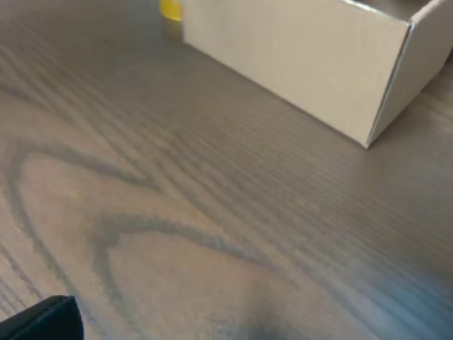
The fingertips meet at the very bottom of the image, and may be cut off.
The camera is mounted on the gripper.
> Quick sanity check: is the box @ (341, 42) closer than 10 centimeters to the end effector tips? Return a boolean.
false
